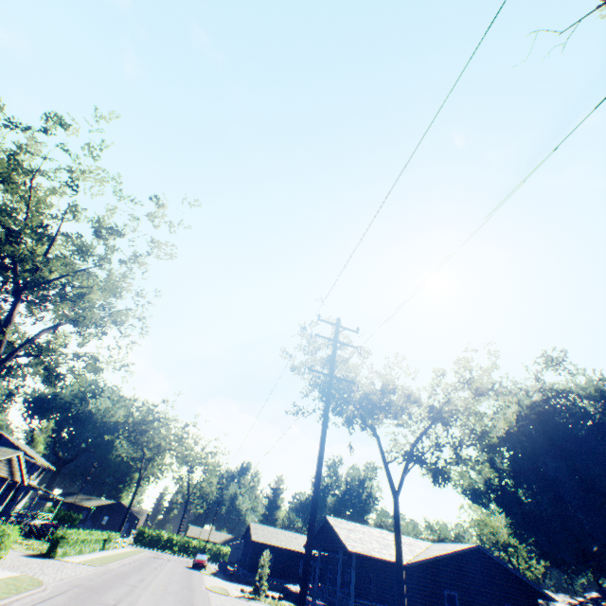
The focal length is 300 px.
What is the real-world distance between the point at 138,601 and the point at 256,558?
3141cm

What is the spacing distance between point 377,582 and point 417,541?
4.80 meters

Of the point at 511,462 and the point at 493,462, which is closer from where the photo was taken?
the point at 511,462

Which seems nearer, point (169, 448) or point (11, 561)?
point (11, 561)

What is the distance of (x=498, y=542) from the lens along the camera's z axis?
2495 inches

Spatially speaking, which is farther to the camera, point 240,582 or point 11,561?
point 240,582

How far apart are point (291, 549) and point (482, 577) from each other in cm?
2858

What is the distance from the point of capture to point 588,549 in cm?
3061

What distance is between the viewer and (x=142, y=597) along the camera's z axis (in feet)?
59.8

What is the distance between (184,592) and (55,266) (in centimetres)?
2498

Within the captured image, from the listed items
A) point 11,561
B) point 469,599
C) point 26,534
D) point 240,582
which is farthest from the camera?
point 240,582

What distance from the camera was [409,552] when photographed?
78.2ft

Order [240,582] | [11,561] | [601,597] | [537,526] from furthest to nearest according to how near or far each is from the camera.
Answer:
[240,582] > [537,526] > [11,561] > [601,597]

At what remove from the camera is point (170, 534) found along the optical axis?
65.2 m

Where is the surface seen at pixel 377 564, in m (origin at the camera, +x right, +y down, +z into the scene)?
(6.54, 23.02, 26.64)

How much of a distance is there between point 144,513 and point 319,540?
71423 mm

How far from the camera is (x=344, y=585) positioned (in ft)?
101

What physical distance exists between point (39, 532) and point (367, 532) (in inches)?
1394

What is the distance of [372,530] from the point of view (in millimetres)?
26375

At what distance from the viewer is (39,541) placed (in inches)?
1297

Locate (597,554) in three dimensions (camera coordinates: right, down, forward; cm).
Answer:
(2920, 2489, 3000)

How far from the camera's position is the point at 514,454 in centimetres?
3297

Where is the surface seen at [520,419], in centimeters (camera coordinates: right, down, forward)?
(2564, 1380, 3575)
